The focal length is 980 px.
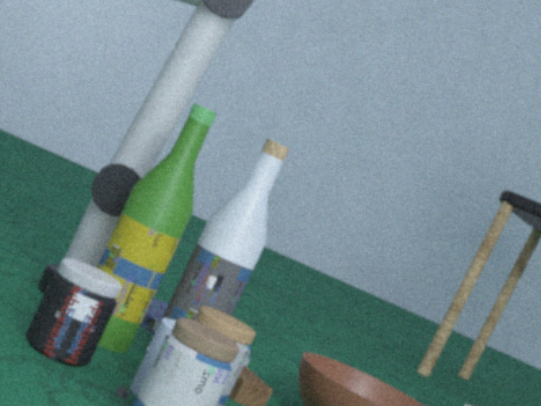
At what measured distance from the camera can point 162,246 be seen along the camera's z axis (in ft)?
3.675

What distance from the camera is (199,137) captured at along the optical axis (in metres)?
1.134

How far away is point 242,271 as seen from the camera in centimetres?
117.9

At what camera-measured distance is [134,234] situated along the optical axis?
3.647 ft

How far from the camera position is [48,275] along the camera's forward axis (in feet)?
4.056

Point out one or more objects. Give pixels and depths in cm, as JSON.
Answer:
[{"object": "jar", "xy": [73, 313], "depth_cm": 95.9}, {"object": "bottle", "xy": [152, 230], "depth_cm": 111.1}]

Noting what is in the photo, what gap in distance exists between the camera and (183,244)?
2.640 metres

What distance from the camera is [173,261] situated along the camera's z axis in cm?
218.1

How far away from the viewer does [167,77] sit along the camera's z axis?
123.9 cm
